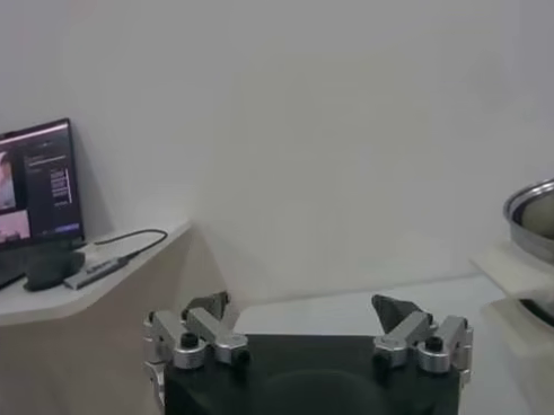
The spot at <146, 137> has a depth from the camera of 765 mm.
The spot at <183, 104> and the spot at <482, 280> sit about 649 mm from each other.
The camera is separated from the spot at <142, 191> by 789 mm.
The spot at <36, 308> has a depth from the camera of 452 mm.
